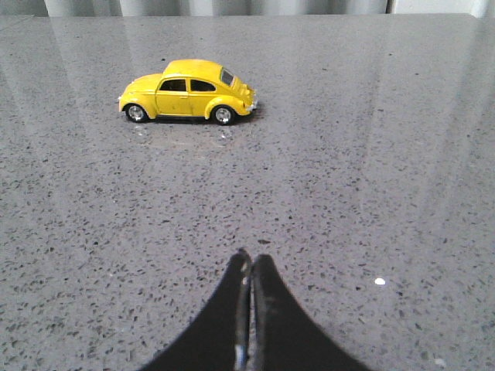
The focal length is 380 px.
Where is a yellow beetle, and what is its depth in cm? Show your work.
Position in the image: (195, 88)
Opposite edges: (125, 89), (255, 93)
Apparent size = √((255 - 125)² + (93 - 89)²) = 130 px
Real size ≈ 10.4 cm
Distance from the camera = focal length · real size / apparent size = 380 · 10.4 / 130 = 30.4 cm
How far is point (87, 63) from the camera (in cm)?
42.4
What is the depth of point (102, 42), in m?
0.489
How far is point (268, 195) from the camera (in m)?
0.224
